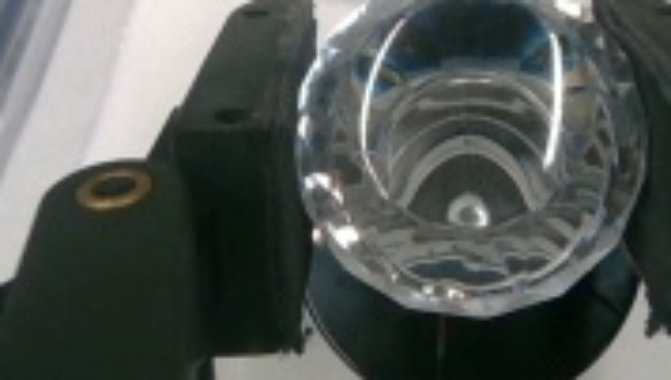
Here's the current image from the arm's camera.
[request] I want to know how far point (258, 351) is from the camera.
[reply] 0.090 meters
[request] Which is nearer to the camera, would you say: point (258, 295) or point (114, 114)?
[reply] point (258, 295)
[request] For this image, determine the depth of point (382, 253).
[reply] 0.089 meters
